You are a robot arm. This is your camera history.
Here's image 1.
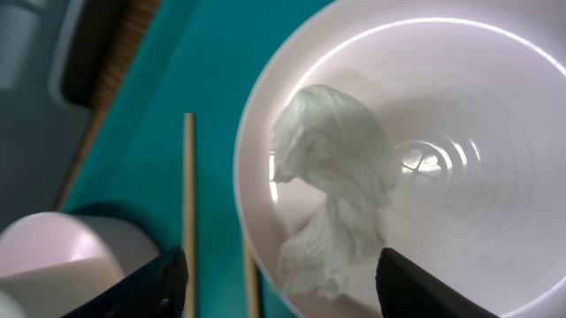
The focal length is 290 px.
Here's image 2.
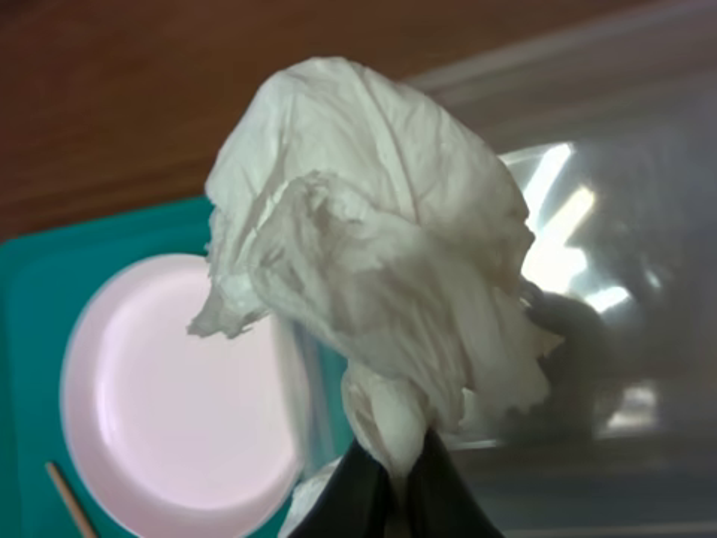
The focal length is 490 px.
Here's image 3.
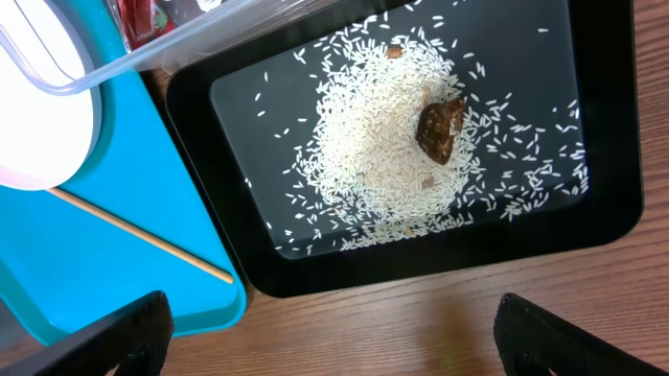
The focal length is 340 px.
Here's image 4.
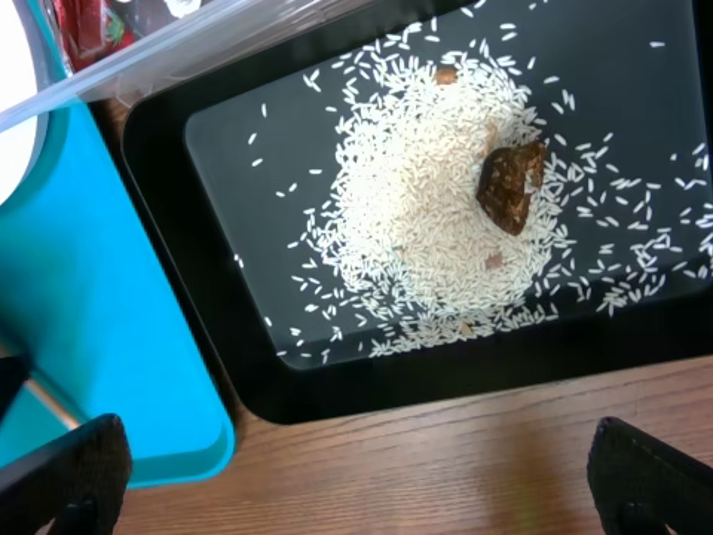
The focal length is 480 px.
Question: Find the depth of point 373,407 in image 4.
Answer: 27.6 cm

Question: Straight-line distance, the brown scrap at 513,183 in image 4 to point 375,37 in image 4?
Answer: 9.4 cm

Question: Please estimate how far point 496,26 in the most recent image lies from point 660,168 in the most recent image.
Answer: 10.2 cm

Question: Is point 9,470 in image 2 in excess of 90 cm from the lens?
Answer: no

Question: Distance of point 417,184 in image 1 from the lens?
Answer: 14.9 cm

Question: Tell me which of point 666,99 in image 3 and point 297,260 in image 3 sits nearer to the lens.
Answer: point 666,99 in image 3

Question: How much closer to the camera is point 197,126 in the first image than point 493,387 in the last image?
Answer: 6.7 cm

